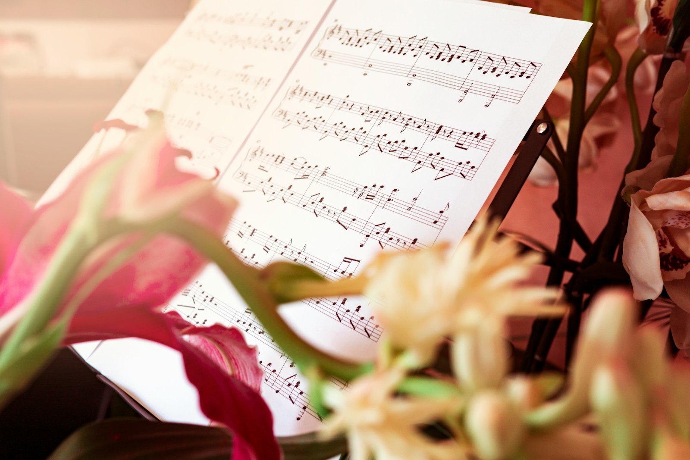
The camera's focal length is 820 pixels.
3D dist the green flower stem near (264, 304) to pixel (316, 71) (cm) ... 55.0
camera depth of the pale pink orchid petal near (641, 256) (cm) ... 62.9
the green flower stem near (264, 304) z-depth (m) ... 0.372
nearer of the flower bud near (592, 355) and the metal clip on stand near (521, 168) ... flower bud
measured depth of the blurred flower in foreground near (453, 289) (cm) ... 31.0
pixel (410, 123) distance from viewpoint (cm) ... 75.0
